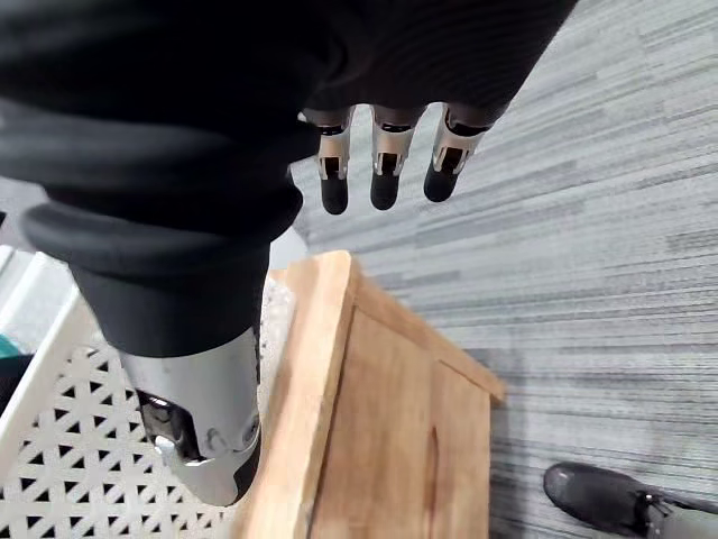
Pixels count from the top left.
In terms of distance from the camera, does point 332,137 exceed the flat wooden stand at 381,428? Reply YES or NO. NO
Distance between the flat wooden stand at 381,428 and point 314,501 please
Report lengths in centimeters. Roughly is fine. 9 centimeters
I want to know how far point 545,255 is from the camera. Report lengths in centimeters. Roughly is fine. 66 centimeters
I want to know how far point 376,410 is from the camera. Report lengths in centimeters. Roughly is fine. 30 centimeters
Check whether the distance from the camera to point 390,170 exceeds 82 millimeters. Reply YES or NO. YES
